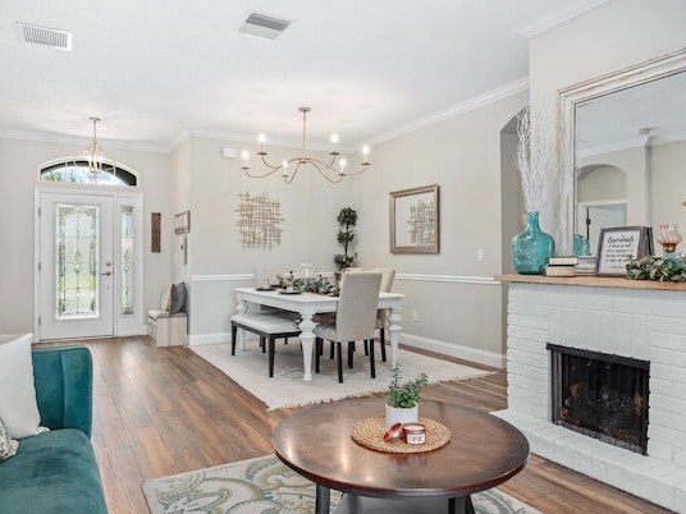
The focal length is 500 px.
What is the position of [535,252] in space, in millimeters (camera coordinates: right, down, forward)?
(1213, -28, 3210)

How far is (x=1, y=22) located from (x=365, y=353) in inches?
166

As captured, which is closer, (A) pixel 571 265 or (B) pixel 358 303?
(A) pixel 571 265

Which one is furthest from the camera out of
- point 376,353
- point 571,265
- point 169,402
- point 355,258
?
point 355,258

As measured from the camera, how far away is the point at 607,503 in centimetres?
231

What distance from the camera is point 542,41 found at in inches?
138

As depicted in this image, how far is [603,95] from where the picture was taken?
3.08m

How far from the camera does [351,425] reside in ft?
6.58

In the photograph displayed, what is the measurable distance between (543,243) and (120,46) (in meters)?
3.31

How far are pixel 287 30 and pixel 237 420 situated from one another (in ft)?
8.91

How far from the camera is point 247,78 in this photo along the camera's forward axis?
4.43m

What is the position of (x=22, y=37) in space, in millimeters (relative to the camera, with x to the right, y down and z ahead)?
(-2293, -1569, 3569)

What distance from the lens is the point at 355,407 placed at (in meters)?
2.25

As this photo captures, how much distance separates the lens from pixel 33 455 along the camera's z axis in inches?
69.0

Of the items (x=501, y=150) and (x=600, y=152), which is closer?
(x=600, y=152)

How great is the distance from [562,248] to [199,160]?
450 cm

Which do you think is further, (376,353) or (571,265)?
(376,353)

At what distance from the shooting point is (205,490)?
95.1 inches

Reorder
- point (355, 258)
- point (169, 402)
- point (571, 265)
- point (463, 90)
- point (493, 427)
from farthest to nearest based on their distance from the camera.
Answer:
point (355, 258), point (463, 90), point (169, 402), point (571, 265), point (493, 427)

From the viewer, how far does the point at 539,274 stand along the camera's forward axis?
323cm

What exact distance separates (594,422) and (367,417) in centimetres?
154

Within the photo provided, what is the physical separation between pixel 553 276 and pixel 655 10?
5.12ft

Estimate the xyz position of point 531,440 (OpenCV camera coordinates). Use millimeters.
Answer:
(1080, 1052, 2910)
